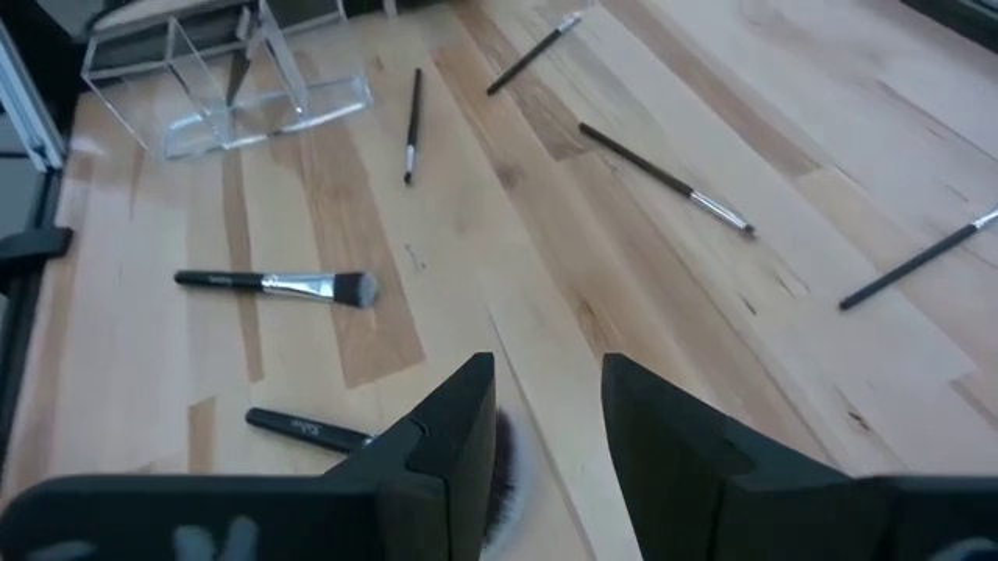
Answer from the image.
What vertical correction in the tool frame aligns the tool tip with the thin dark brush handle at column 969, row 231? The TCP, moving up or down in gripper coordinates to center on the thin dark brush handle at column 969, row 231, needs to go 2.0 centimeters down.
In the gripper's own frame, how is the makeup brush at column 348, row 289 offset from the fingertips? In the tool frame, the offset from the fingertips to the makeup brush at column 348, row 289 is 10.2 centimeters to the left, 5.5 centimeters down and 18.8 centimeters forward.
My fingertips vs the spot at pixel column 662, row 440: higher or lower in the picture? In the picture, the fingertips appear higher than the spot at pixel column 662, row 440.
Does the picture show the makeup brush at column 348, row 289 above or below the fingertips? The makeup brush at column 348, row 289 appears above the fingertips in the picture.
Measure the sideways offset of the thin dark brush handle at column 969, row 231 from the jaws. For the thin dark brush handle at column 969, row 231: 26.8 centimeters to the right.
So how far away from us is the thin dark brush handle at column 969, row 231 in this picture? The camera is 29.9 centimeters from the thin dark brush handle at column 969, row 231.
